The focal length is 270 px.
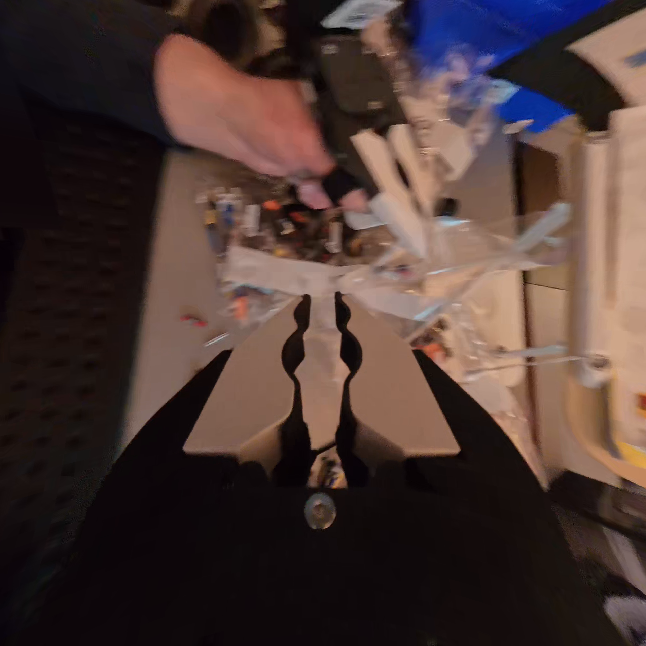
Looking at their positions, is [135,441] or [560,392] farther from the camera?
[560,392]

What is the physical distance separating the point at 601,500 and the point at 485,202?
0.424m

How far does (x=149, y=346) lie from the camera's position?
271 millimetres

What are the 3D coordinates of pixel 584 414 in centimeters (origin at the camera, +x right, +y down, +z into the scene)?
(19.6, 6.8, 20.4)

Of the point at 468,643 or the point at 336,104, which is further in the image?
the point at 336,104

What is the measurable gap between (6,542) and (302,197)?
0.368 m

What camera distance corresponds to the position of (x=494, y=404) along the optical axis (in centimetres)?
34.1

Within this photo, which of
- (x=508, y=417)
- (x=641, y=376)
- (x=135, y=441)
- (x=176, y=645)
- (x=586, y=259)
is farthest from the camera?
(x=508, y=417)

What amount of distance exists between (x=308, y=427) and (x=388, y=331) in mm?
232

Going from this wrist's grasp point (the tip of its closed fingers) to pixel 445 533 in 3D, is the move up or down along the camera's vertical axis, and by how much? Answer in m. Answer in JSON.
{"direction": "down", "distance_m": 0.051}

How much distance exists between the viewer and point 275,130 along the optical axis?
20.1cm

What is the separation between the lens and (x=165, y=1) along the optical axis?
31.5 cm

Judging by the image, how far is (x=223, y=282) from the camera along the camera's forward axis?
293mm

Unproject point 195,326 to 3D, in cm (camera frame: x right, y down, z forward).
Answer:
(-13.4, 0.3, 28.6)

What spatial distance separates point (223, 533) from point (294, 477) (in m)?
0.274

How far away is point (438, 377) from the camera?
0.084 metres

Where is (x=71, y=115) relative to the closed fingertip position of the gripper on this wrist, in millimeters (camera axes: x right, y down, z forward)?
(-242, -184, 108)

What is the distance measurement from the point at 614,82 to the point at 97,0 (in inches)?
17.31

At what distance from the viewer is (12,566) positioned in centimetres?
20.8

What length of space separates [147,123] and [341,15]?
0.189m

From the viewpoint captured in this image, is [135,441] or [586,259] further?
[586,259]

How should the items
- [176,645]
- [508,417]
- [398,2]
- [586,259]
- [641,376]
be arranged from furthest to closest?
[508,417]
[586,259]
[641,376]
[398,2]
[176,645]

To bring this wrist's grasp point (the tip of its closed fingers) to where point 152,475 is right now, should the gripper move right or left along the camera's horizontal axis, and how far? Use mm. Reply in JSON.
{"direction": "left", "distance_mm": 37}

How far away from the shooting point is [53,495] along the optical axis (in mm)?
220

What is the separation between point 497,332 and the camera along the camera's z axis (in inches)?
15.37

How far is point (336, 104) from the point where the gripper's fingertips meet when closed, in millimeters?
129

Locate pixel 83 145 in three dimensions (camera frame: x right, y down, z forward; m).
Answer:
(-0.230, -0.170, 0.259)
